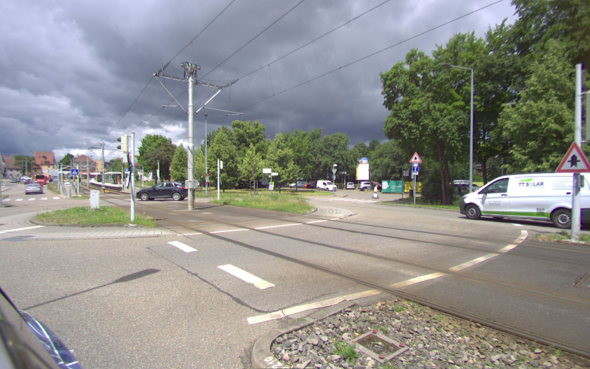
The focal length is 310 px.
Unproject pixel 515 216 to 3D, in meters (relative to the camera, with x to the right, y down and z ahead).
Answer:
(8.47, 1.19, 11.52)

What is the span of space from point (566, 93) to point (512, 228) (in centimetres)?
1054

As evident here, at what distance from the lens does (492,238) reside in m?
7.46

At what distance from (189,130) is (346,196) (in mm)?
27481

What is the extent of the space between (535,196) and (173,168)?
5873 cm

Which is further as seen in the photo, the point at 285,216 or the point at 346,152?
the point at 346,152

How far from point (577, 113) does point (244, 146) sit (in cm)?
4856

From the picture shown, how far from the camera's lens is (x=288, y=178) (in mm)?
41629

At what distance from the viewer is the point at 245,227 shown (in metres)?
9.72

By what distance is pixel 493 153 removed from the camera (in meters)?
23.2

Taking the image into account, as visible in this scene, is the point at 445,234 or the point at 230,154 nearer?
the point at 445,234

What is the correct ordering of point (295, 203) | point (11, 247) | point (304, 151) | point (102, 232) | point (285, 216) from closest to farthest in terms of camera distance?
point (11, 247)
point (102, 232)
point (285, 216)
point (295, 203)
point (304, 151)

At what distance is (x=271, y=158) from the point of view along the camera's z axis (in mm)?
43274

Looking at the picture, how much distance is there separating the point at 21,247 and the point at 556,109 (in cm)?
2047

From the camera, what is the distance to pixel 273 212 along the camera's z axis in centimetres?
1495

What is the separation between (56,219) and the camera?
38.6 feet

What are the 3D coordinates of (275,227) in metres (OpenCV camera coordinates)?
(-0.46, 1.34, 9.60)

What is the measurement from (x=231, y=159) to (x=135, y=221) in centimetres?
3637

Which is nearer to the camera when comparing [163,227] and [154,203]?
[163,227]

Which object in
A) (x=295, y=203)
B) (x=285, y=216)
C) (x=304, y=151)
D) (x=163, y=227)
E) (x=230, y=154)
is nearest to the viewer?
(x=163, y=227)

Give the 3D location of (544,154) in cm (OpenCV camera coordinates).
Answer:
(1244, -138, 1498)

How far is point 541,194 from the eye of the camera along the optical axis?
35.0ft

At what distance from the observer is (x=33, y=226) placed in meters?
10.7
